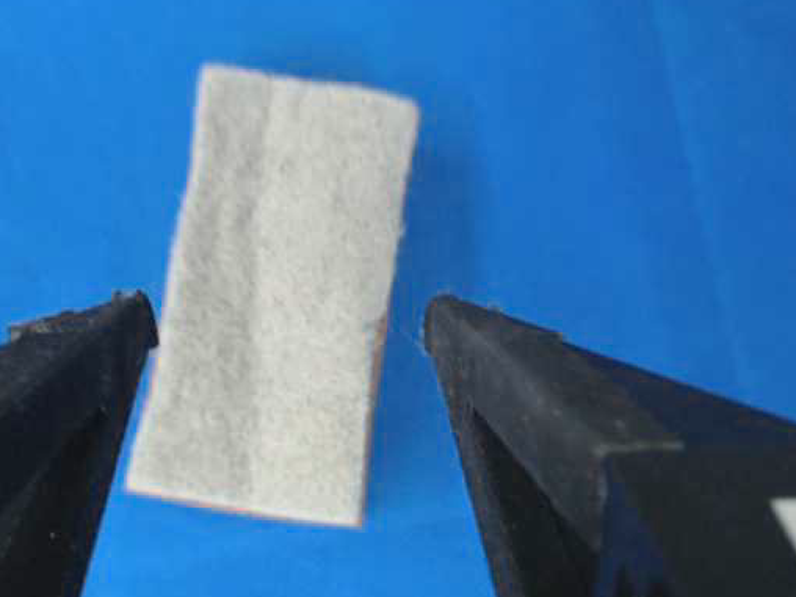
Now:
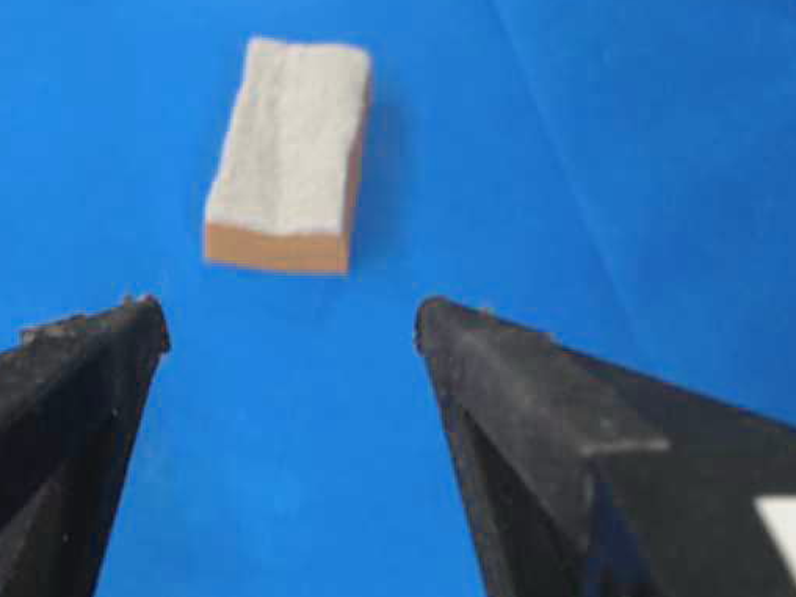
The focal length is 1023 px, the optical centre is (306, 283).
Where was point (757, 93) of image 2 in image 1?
out of view
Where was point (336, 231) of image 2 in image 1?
[347, 525]
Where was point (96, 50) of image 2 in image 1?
out of view
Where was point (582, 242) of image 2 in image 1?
hidden
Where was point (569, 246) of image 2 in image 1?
hidden
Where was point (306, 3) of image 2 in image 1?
out of view
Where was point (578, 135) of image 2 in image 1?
[746, 240]
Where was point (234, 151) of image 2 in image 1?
[175, 340]
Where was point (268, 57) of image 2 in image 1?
[237, 109]
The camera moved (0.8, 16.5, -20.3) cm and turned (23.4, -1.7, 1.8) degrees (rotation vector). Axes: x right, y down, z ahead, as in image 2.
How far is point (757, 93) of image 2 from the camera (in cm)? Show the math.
Match in image 1: out of view, so can't triangulate
Estimated depth: about 47.9 cm
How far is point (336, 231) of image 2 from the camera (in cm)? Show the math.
Match in image 1: (347, 525)
Lens distortion: small
With the camera's turn undone = (347, 525) rotated by (-23.4, 1.7, -1.8) degrees = (407, 1044)
Shift in y = 1044 - 231 = 813 px
Pixels from centre = 1044 - 283 = 761 px
Depth = (focal length * move down - pixels from centre * move ahead) / shift = (1023 * 16.5 - 761 * (-20.3)) / 813 = (16879.5 - (-15448.3)) / 813 = 32327.8 / 813 = 39.8 cm
